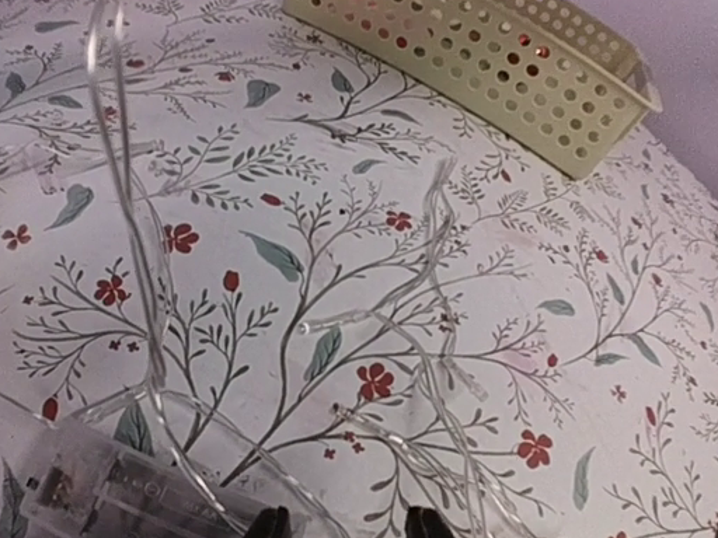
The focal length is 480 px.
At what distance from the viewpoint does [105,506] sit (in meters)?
0.12

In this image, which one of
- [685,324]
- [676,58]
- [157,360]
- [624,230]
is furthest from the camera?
[676,58]

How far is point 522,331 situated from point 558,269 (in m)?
0.06

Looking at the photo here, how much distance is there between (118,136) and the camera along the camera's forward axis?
20.6 centimetres

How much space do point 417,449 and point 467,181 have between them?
0.17 m

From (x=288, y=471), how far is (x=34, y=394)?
8.8 cm

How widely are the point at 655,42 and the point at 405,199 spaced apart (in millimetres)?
497

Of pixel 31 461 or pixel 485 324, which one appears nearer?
pixel 31 461

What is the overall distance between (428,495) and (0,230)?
0.637 feet

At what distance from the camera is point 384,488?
15.0cm

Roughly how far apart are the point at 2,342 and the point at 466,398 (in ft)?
0.58

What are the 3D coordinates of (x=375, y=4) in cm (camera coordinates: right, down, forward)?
(1.2, -18.9, 30.7)

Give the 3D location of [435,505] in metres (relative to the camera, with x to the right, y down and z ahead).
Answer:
(0.027, 0.082, 0.151)

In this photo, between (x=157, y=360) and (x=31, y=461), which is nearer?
(x=31, y=461)

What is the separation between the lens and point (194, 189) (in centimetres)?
20.1

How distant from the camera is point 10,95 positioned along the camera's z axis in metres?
0.20

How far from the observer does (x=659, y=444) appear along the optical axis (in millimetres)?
201

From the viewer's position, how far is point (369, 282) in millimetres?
202

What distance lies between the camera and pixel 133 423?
0.443 ft

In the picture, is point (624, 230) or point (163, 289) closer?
point (163, 289)

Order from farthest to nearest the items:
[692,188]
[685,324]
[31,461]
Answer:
[692,188], [685,324], [31,461]

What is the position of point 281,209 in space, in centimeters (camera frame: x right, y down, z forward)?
(-3.5, -2.7, 21.1)

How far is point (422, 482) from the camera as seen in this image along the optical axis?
0.509ft
